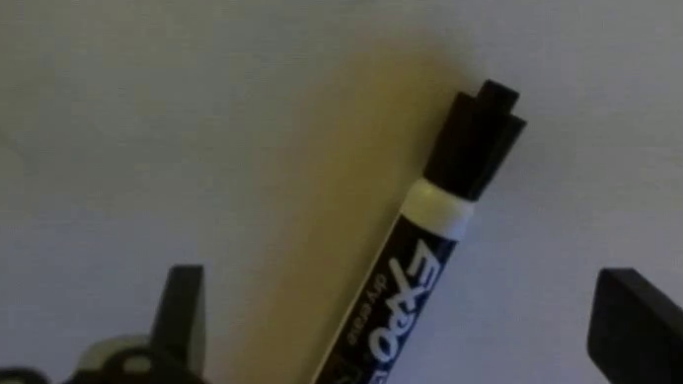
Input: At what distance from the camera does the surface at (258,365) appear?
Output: Approx. 21 centimetres
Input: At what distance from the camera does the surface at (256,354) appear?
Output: Approx. 21 centimetres
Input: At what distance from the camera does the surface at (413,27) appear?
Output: Approx. 19 centimetres
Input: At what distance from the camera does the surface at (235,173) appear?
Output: Approx. 19 centimetres
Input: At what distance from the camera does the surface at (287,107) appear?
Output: Approx. 19 centimetres
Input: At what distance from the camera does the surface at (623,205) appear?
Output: Approx. 20 centimetres
